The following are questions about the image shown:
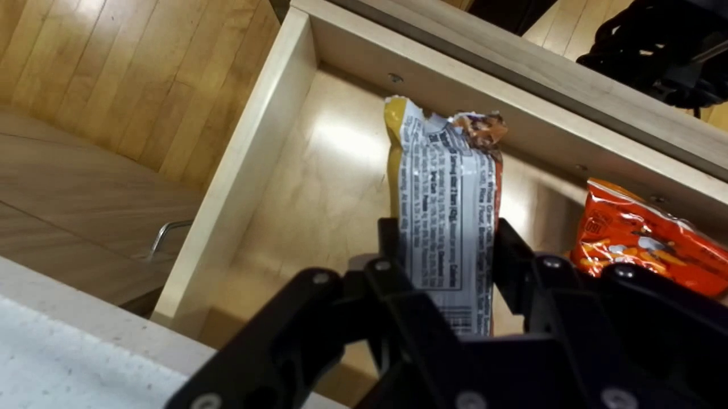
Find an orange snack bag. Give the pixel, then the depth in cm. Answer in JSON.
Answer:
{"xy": [642, 239], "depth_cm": 29.8}

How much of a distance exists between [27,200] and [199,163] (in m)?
0.631

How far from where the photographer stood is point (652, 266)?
0.299m

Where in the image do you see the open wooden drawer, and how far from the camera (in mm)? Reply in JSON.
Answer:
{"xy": [319, 192], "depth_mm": 348}

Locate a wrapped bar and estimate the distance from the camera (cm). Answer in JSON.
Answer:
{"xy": [446, 187], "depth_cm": 15.1}

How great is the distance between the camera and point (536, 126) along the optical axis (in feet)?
0.912

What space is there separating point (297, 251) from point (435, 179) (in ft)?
0.725

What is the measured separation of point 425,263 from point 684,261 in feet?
0.807

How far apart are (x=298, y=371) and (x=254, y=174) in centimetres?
21.3

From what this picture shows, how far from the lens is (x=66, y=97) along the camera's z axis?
1.030m

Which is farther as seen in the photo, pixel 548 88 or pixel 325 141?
pixel 325 141

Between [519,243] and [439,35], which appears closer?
[519,243]

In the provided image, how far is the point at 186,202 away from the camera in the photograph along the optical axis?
2.482 feet

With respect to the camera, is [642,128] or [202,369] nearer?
[202,369]

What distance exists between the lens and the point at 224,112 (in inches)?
40.95

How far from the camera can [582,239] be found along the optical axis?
0.989ft

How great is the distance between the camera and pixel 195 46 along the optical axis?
1.039 meters

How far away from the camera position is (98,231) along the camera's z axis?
0.419 m

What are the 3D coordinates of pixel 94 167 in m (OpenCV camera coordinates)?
(-0.467, -0.055, 0.708)

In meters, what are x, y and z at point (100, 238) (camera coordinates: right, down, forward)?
(-0.260, 0.038, 0.405)
